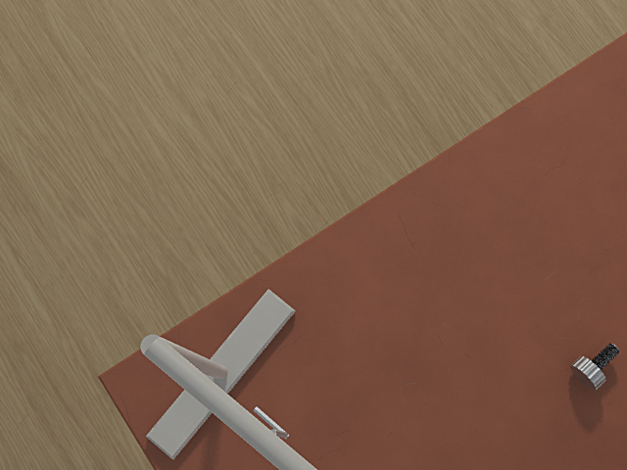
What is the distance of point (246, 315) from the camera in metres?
0.72

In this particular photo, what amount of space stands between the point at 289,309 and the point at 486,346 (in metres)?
0.17

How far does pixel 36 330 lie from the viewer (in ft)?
4.42

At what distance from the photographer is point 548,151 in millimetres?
761

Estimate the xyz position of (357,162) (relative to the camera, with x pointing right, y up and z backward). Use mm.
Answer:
(73, 122, -1406)

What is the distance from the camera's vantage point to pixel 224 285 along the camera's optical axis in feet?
4.47

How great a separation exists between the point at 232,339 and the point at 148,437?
0.348 feet

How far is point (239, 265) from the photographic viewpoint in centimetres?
137.0

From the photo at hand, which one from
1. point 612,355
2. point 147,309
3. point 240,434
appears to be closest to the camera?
point 240,434

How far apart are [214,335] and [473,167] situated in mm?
276

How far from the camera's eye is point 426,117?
4.667 feet

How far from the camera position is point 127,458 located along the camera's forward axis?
1309mm

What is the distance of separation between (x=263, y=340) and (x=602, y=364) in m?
0.29

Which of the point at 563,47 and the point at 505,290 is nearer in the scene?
the point at 505,290

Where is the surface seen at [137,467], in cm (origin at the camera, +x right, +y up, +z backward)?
(-27.4, -36.2, -130.6)

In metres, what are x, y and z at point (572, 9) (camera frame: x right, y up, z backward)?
(0.452, 0.394, -1.463)

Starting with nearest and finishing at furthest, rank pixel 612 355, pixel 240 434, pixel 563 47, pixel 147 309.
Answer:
pixel 240 434, pixel 612 355, pixel 147 309, pixel 563 47

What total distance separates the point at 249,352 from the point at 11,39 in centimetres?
97.4

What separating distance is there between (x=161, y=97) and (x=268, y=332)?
31.90 inches

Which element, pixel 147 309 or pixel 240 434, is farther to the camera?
pixel 147 309

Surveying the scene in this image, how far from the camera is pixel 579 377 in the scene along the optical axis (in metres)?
0.71

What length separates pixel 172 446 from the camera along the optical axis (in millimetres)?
697
